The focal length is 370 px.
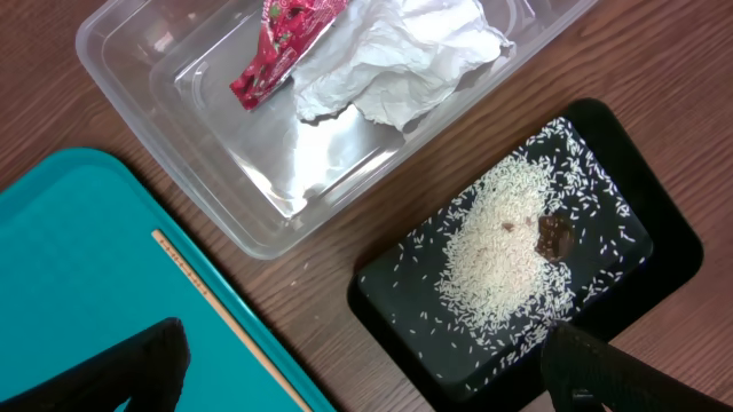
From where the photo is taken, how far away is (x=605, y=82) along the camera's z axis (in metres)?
0.34

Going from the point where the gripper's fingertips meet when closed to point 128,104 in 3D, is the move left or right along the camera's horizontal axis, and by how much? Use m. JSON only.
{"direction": "left", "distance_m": 0.145}

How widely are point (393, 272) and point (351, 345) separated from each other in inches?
3.18

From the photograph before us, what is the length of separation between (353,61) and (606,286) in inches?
12.45

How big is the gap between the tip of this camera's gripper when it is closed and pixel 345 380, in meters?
0.29

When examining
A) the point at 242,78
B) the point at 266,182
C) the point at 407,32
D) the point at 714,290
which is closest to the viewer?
the point at 407,32

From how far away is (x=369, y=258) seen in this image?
346 mm

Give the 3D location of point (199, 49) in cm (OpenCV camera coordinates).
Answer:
(-13.9, -13.2, 31.4)

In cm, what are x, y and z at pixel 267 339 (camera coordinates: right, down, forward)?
(-8.8, 12.5, 34.1)

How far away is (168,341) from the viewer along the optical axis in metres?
0.09

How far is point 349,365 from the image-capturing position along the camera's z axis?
35.4cm

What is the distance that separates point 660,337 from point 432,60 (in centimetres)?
35.4

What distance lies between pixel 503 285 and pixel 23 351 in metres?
0.45

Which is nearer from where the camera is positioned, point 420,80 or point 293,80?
point 420,80

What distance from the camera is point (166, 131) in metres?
0.26

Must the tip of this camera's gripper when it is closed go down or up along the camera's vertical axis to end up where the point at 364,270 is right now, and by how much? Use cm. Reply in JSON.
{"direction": "down", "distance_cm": 2.7}

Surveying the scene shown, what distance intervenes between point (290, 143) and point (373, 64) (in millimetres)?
108

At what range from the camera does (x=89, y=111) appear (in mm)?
324

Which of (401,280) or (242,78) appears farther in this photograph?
(401,280)

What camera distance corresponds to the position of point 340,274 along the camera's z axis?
1.136ft

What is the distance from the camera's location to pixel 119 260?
1.090ft

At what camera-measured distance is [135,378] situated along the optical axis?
0.07 metres

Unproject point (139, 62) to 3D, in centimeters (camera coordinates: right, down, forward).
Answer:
(-16.7, -10.6, 27.4)

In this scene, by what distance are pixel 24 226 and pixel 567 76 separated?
1.667 feet

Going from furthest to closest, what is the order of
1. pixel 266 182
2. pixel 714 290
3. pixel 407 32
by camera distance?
pixel 714 290, pixel 266 182, pixel 407 32

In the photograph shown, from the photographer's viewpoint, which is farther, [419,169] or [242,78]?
[419,169]

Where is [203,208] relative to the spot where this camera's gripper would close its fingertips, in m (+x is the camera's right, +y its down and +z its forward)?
(-0.100, -0.032, 0.138)
